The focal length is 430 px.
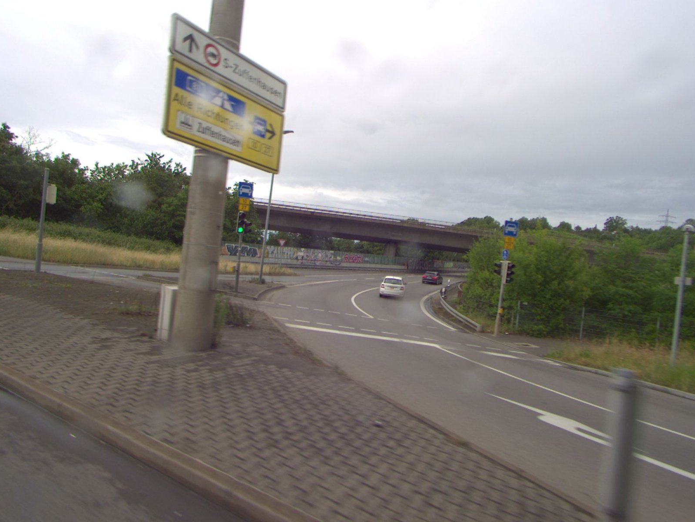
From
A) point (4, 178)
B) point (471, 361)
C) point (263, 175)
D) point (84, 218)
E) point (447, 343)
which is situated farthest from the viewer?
point (84, 218)

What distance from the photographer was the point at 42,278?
1221cm

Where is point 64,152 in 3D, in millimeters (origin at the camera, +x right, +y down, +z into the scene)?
(-30351, -11198, 45156)

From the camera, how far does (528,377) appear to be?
9296mm

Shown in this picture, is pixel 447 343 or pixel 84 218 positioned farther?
pixel 84 218

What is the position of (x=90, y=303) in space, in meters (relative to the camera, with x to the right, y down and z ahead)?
(-5.47, 0.88, 8.90)

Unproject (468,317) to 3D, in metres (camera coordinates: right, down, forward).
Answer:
(6.24, 2.83, 22.41)

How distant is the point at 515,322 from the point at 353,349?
11.9 metres

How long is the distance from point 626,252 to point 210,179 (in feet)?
57.9

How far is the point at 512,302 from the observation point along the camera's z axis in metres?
19.3

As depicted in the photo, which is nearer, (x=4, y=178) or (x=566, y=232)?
(x=566, y=232)

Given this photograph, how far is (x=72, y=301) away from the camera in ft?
29.3

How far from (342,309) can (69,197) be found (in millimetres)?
35335

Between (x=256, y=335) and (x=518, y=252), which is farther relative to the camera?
(x=518, y=252)

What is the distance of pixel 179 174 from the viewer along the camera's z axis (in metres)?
54.8

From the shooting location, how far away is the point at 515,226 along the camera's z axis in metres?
17.8

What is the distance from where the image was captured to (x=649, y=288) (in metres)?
17.5

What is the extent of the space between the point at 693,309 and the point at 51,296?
2056cm

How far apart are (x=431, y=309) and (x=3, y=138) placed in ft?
155

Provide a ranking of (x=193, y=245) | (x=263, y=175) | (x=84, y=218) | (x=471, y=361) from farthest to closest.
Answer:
1. (x=84, y=218)
2. (x=263, y=175)
3. (x=471, y=361)
4. (x=193, y=245)

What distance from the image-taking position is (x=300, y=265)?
57.8 metres

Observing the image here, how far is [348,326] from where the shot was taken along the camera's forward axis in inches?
526

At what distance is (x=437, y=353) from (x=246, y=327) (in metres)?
4.77
